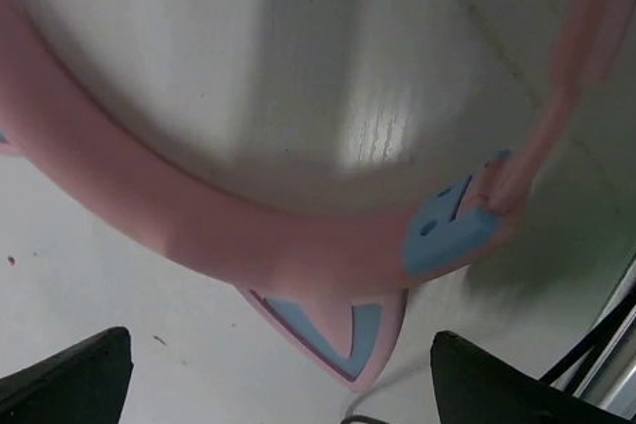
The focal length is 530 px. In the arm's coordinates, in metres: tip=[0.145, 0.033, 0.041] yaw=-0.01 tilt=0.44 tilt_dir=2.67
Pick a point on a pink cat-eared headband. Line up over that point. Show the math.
Pink cat-eared headband: pixel (209, 241)
Going straight down, the gripper lands at: (291, 323)
Error right in the picture ≈ -0.026 m
Error up in the picture ≈ 0.021 m
Picture right, in the arm's axes = (cos(yaw), sin(yaw)) = (cos(-0.01), sin(-0.01)) = (1.000, -0.010)
Picture up, in the arm's axes = (-sin(yaw), cos(yaw)) = (0.010, 1.000)
Move = error right · picture right + error up · picture up = -0.026 · (1.000, -0.010) + 0.021 · (0.010, 1.000) = (-0.026, 0.021) m
Goal = tip + move = (0.145, 0.033) + (-0.026, 0.021) = (0.119, 0.054) m
Distance to move = √((-0.026)² + 0.021²) = 0.033 m
Already lined up (within 0.02 m)? 0.033 ≥ 0.02, so no
